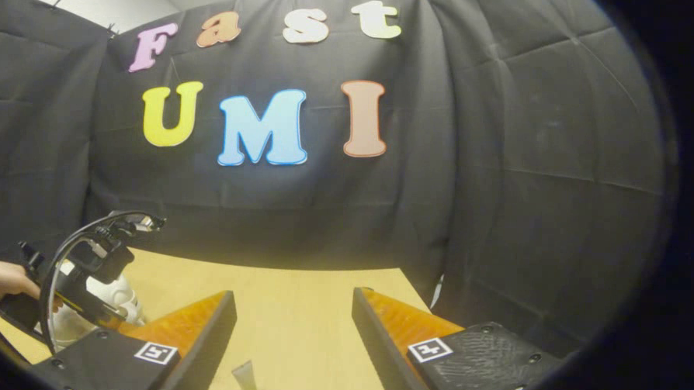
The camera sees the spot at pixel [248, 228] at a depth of 32.5 in.
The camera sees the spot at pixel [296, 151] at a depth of 32.0 in.
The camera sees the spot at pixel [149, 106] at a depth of 29.1 in.
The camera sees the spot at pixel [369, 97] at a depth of 32.0 in.
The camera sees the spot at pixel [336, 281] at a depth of 26.1 in.
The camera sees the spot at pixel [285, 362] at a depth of 13.4 in.
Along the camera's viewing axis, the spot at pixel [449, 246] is 33.0 in out.
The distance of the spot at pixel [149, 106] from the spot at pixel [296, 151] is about 28.0 in.
